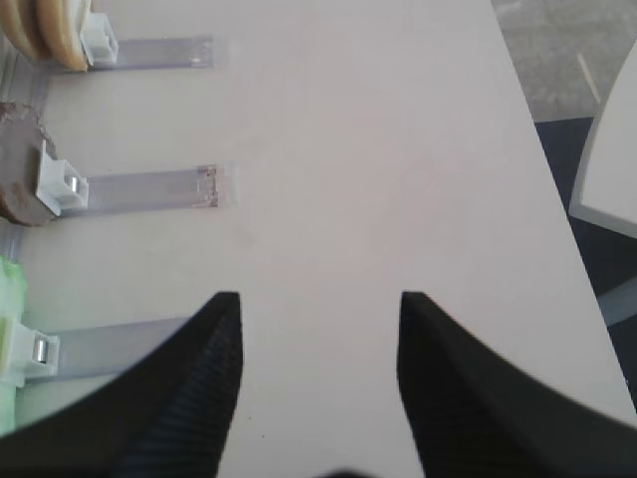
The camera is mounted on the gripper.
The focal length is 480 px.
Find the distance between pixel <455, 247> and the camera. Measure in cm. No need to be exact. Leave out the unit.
39

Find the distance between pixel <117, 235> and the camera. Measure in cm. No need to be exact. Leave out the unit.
38

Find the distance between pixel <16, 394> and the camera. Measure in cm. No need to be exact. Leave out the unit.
32

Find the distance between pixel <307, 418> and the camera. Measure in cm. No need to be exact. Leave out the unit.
33

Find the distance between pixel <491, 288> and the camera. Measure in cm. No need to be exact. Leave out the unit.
38

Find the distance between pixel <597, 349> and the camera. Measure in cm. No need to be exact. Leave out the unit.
36

